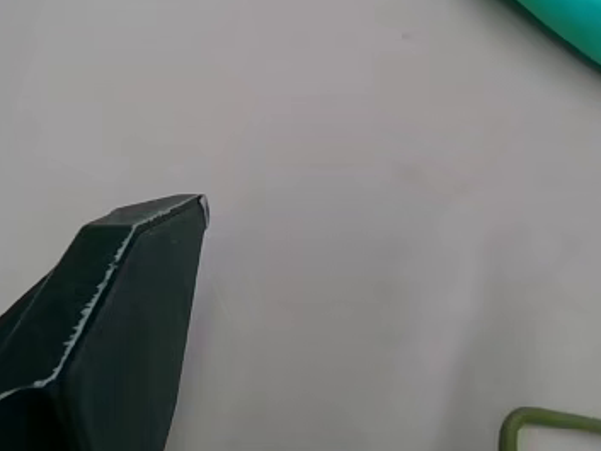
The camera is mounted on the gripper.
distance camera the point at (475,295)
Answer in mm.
164 millimetres
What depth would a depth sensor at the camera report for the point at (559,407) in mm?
160 millimetres
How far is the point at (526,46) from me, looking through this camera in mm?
199 millimetres
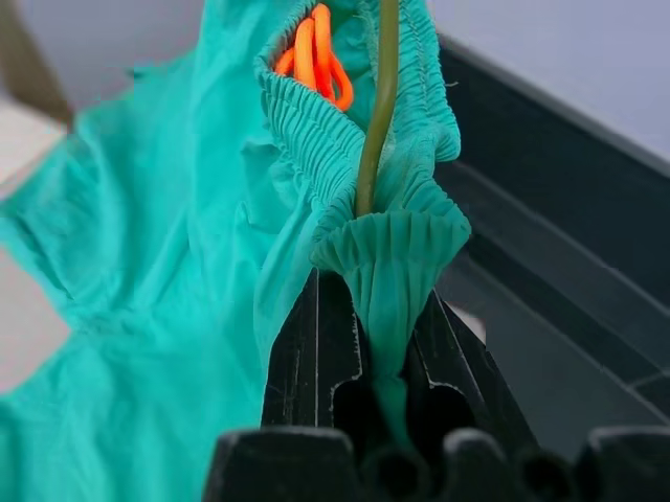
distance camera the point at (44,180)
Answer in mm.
356 millimetres
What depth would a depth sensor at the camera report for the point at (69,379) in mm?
271 millimetres
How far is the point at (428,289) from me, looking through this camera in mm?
66 millimetres
